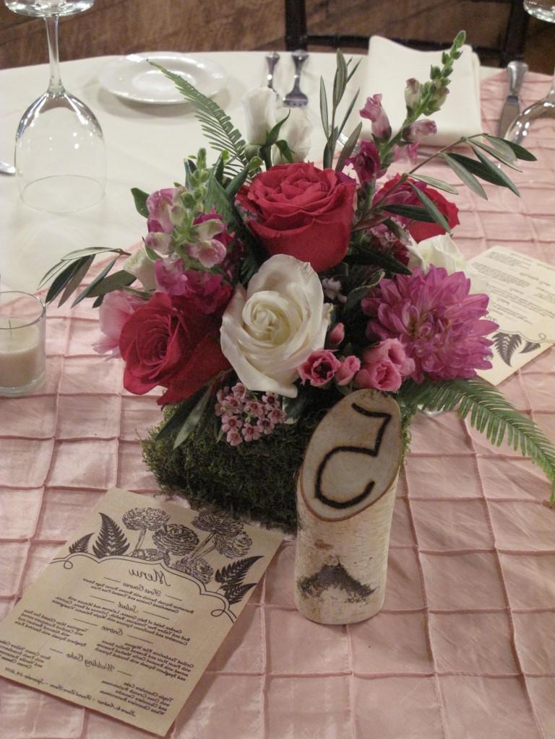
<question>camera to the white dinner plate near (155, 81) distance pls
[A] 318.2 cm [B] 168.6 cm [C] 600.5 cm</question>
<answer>B</answer>
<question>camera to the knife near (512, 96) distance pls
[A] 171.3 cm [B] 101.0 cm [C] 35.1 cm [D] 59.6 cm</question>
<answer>A</answer>
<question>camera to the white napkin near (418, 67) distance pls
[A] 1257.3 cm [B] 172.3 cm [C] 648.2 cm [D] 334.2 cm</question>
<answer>B</answer>
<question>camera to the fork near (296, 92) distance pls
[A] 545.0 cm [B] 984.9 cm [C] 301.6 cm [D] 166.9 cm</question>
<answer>D</answer>
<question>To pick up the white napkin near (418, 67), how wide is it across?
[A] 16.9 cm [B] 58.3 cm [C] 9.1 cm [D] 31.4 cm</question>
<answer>A</answer>
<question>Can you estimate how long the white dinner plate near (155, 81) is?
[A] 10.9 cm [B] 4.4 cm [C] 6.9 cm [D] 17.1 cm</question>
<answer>D</answer>
